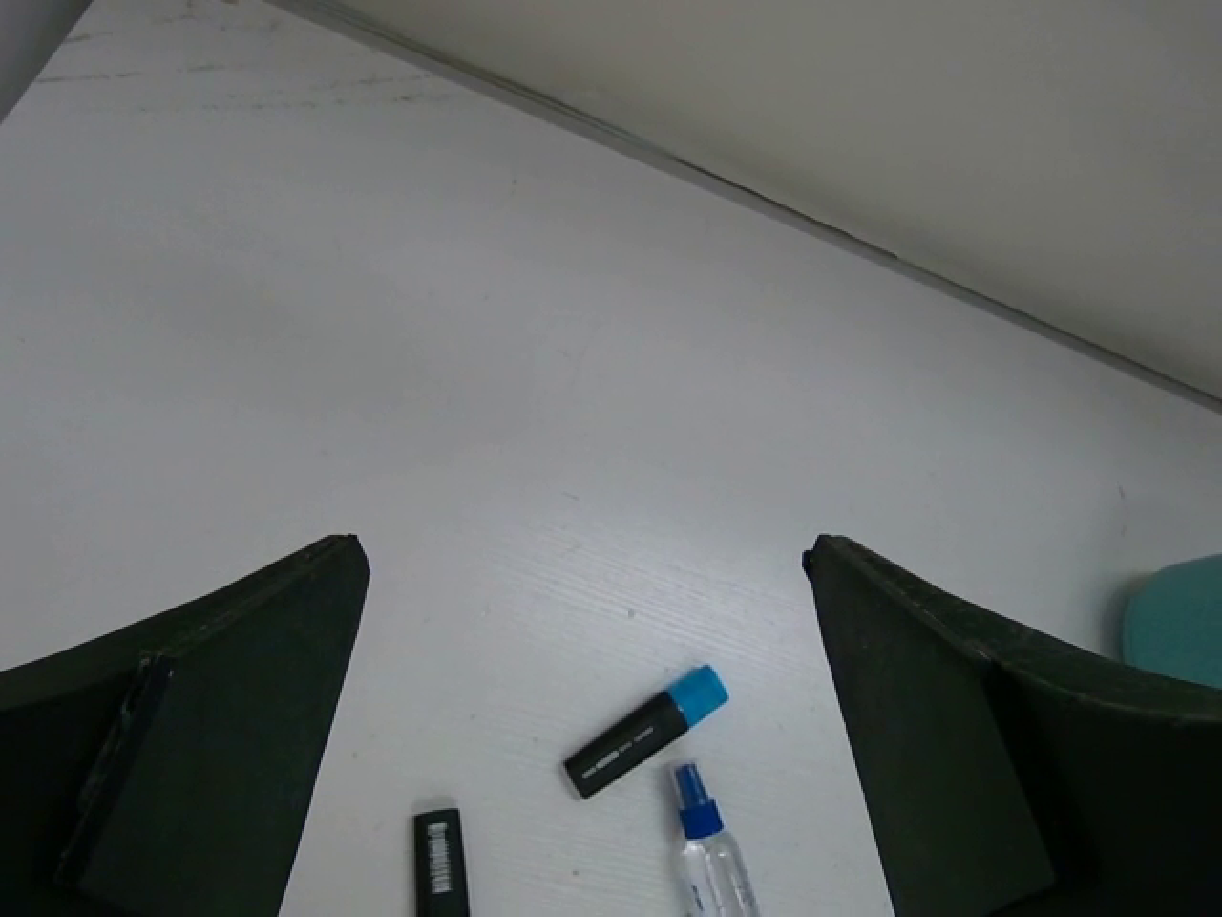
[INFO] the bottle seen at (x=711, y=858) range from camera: 0.419 metres
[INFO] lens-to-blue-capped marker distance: 0.436 metres
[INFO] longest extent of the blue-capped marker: 0.103 metres
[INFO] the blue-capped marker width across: 0.026 metres
